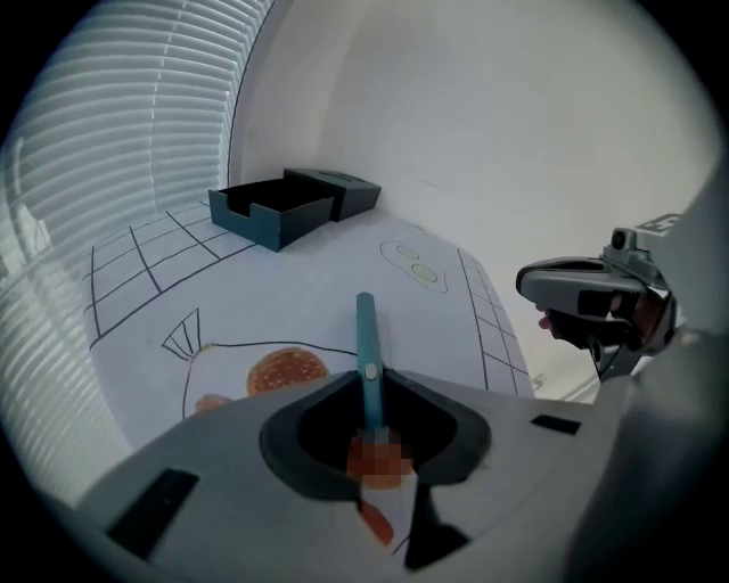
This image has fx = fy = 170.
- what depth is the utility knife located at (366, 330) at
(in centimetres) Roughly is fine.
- 13cm.
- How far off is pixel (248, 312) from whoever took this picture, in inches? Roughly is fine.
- 5in.
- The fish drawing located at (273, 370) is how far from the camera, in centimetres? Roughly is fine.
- 9cm.
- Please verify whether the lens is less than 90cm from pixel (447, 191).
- Yes.
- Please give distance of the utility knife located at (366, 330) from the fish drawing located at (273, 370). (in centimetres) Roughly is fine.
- 7cm.
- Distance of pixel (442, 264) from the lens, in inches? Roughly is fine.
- 13in.
